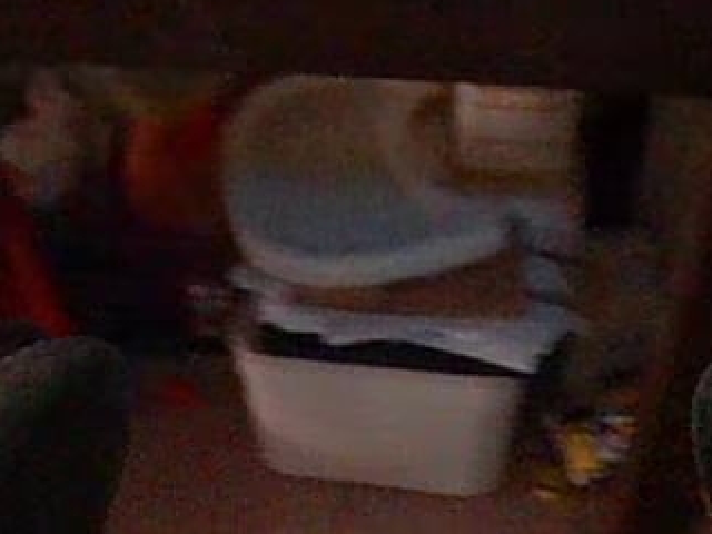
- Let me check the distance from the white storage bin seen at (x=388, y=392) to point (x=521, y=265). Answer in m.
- 0.195 metres
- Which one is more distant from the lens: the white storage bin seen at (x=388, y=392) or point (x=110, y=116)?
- point (x=110, y=116)
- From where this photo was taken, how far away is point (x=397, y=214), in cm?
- 97.3 centimetres
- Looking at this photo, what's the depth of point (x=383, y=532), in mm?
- 1016 millimetres
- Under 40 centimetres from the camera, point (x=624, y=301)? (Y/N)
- N
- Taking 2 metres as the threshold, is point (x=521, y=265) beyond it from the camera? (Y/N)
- N
